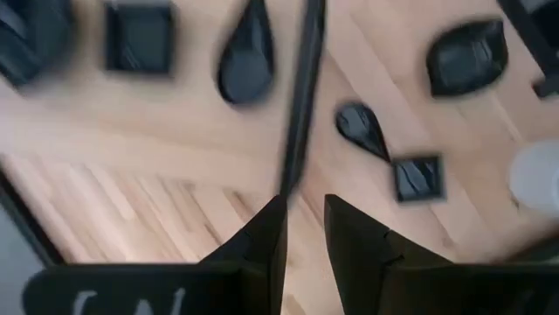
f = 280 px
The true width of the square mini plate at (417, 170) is 6.1 centimetres.
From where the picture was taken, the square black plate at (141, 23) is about 23.4 centimetres away.
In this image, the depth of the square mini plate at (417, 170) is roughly 36.3 centimetres.
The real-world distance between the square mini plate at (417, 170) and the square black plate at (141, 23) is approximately 34.4 centimetres.
